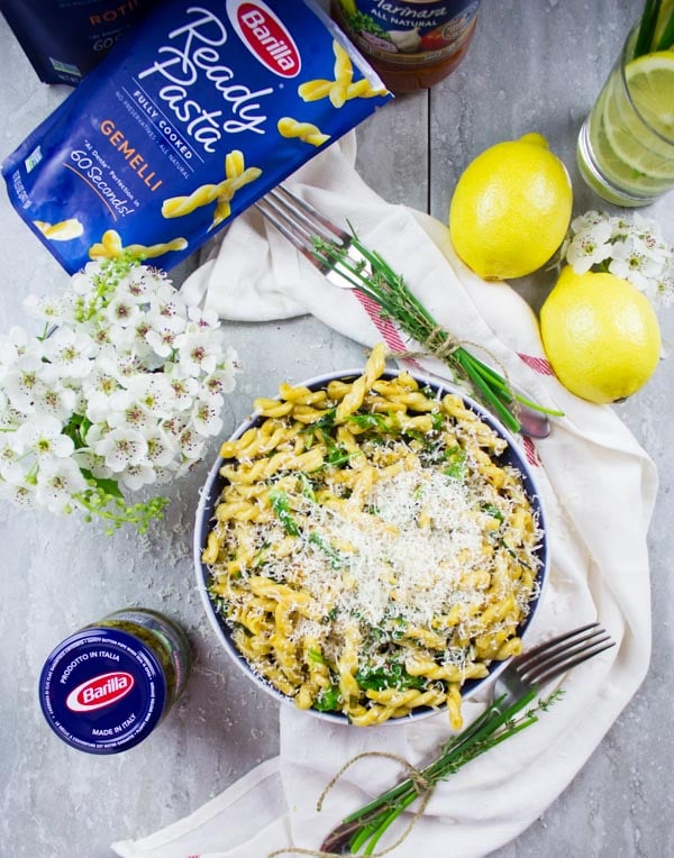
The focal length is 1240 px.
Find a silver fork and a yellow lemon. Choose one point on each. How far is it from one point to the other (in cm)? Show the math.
Silver fork: at (340, 275), depth ≈ 70.1 cm
Yellow lemon: at (511, 209), depth ≈ 66.1 cm
Offset in the image plane ≈ 9.5 cm
Depth offset = 70.1 - 66.1 = 4.0 cm
Distance = √(offset in the image plane² + depth offset²) = √(9.5² + 4.0²) = 10.3 cm
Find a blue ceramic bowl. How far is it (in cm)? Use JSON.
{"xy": [213, 498], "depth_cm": 65.8}
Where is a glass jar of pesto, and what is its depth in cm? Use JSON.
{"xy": [115, 679], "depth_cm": 64.6}
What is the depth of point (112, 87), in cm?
66.3
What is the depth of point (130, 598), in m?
0.73
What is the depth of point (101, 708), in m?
0.65
